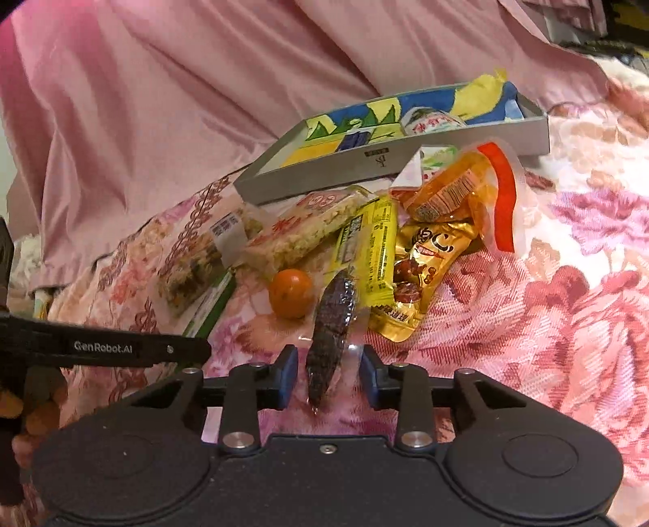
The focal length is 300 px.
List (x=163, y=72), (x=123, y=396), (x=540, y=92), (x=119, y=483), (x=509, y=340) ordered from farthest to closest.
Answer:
(x=163, y=72) → (x=540, y=92) → (x=123, y=396) → (x=509, y=340) → (x=119, y=483)

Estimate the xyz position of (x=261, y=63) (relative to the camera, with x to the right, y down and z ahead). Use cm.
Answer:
(-12.2, -39.6, 44.3)

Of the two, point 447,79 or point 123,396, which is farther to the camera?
point 447,79

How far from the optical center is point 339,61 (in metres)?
0.441

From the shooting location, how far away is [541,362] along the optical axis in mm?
116

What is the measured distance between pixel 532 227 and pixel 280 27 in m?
0.532

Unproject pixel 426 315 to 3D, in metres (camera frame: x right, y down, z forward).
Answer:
(0.057, 0.021, 0.169)

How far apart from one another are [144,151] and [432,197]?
61.7cm

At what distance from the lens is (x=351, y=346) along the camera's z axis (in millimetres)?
127

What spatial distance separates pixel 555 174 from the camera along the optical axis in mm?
207

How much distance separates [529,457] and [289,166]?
1.026ft

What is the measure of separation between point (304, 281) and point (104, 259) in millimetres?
472

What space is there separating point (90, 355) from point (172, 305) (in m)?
0.150

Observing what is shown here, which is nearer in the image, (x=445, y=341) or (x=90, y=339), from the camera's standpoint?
(x=90, y=339)

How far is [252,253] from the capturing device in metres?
0.238

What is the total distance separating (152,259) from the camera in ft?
1.204

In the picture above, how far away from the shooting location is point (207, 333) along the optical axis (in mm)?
223

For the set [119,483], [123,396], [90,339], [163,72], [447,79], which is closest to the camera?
[119,483]

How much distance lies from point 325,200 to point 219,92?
1.385 ft

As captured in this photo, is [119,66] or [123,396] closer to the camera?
[123,396]

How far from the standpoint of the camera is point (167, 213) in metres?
0.445

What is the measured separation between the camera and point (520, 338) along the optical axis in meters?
0.132

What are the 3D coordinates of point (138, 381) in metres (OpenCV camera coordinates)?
(-0.161, 0.087, 0.210)
